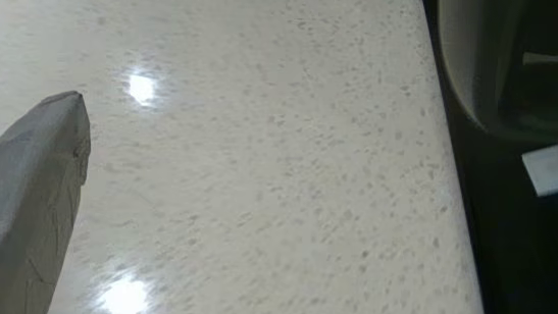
1. Quick one: depth of the spot at (280,245)? Tell me briefly.
320 mm from the camera.
2. Can you tell how far the spot at (408,225) is from the camera? Tell me briefly.
About 311 mm from the camera.
3. What is the distance between the camera and the spot at (552,294)? Tell me briefly.
275 mm from the camera.
4. What distance separates the spot at (84,47) from the spot at (280,245)? Tell me briefly.
Roughly 188 mm in a straight line.
5. Please tell me the depth of the spot at (429,47) as seen from the camera. Tell me briefly.
358 mm or so.
6. What's the straight distance from the spot at (408,225) over to the spot at (552,294)? Tell me briefly.
Roughly 68 mm in a straight line.
7. how far away is the spot at (273,115) from the camera in this shot
Tell me briefly.
357 mm or so.
8. The spot at (345,306) closer than the spot at (84,47)?
yes
